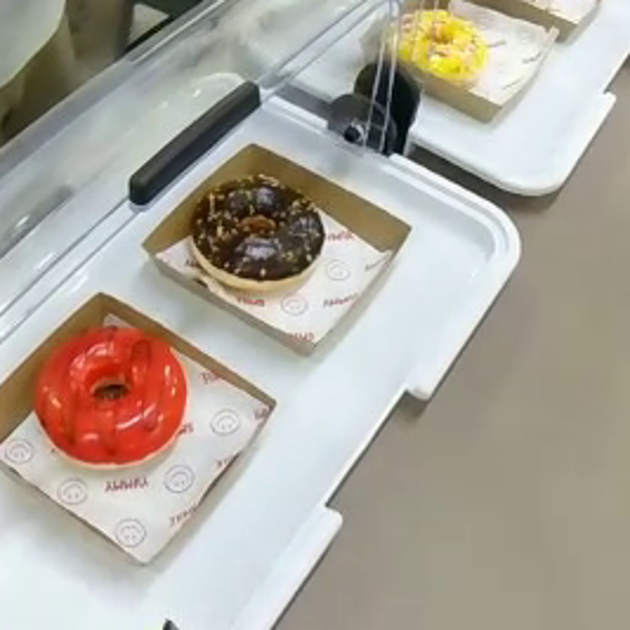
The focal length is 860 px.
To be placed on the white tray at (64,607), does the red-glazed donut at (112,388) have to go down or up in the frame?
down
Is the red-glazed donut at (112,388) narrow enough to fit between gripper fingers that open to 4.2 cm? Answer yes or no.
no
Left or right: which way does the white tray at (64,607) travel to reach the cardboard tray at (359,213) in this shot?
right
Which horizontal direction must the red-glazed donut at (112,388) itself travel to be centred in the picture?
right
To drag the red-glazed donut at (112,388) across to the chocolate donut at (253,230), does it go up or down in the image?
up
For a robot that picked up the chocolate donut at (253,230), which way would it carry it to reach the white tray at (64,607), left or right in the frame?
left
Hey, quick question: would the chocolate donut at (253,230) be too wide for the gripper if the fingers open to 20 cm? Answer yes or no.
no
